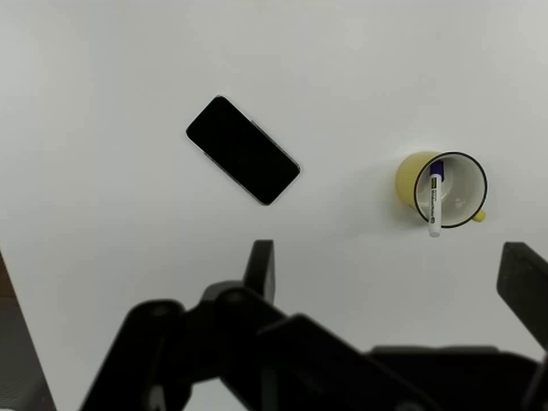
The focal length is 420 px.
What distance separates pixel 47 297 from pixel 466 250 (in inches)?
23.70

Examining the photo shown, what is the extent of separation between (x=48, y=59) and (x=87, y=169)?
13.8 cm

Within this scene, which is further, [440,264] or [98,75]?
[440,264]

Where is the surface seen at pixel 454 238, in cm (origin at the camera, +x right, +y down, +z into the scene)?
(26.9, 4.9, 60.5)

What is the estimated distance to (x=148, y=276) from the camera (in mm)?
599

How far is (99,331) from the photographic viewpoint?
61.7cm

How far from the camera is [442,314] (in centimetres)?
63.2

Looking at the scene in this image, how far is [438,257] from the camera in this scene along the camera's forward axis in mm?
611

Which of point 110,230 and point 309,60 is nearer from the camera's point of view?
point 309,60

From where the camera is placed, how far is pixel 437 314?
63.2 cm

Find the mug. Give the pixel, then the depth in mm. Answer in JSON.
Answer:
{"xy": [408, 177], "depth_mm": 528}

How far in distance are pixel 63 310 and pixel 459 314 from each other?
0.582 m

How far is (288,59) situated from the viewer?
54.3 centimetres

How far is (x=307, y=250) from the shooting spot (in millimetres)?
599

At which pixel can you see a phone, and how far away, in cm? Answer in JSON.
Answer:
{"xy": [243, 150], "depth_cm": 56.3}

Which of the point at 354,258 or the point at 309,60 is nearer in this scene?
the point at 309,60

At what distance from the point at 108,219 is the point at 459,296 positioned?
0.524 m

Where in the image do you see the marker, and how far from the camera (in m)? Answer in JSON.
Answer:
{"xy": [435, 205], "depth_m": 0.505}

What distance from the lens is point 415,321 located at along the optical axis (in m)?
0.632

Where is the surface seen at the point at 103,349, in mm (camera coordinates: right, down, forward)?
(-243, 207, 624)
